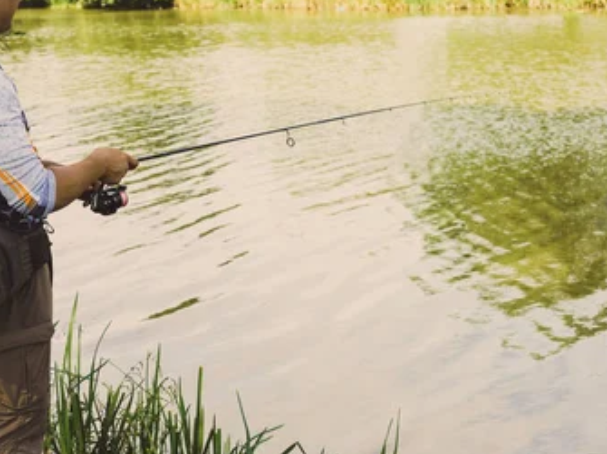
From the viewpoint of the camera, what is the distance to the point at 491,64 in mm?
21482

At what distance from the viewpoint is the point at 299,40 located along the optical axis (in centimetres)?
2806

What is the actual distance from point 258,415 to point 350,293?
2.37 meters

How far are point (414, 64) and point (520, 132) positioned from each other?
753cm

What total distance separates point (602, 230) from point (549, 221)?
1.70 ft

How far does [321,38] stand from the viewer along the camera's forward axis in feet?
92.8

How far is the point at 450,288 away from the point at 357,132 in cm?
671

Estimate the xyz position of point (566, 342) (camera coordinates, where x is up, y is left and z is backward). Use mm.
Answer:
(-673, -1526, -7336)

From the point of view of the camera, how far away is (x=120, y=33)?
32733 millimetres

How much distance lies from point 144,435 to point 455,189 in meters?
7.97

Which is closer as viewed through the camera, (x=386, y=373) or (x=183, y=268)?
(x=386, y=373)

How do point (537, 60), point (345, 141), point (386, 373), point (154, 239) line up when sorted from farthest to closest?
point (537, 60)
point (345, 141)
point (154, 239)
point (386, 373)

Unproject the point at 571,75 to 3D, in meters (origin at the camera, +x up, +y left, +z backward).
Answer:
(2.35, -4.14, -19.60)

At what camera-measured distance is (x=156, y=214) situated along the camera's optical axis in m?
11.0

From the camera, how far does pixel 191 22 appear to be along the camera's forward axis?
35954 millimetres

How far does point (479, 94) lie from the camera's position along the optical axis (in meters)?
17.9

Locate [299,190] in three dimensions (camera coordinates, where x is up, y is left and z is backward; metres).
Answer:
(0.34, 0.03, -12.02)

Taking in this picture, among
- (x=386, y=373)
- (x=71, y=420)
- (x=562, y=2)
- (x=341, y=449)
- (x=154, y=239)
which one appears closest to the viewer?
(x=71, y=420)

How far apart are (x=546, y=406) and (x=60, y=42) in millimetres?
24842

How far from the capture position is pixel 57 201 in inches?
130

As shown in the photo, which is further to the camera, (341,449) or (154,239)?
(154,239)

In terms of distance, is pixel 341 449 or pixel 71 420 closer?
pixel 71 420

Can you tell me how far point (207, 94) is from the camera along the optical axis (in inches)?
747
